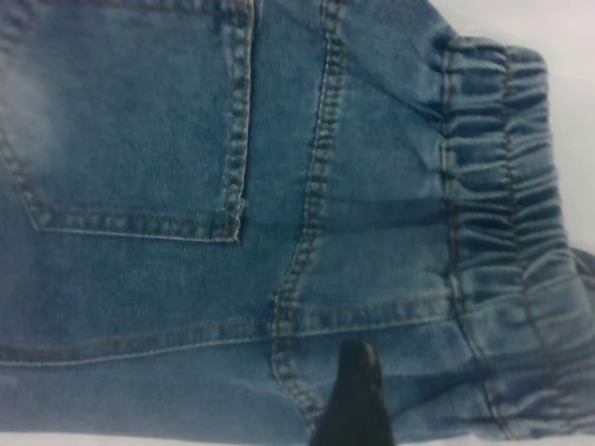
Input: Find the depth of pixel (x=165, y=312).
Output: about 10.5in
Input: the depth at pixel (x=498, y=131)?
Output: about 10.9in
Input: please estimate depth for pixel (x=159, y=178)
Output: about 11.0in
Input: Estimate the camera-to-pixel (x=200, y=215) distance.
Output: about 10.9in
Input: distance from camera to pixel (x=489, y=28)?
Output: about 11.7in
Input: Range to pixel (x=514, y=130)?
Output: about 10.9in
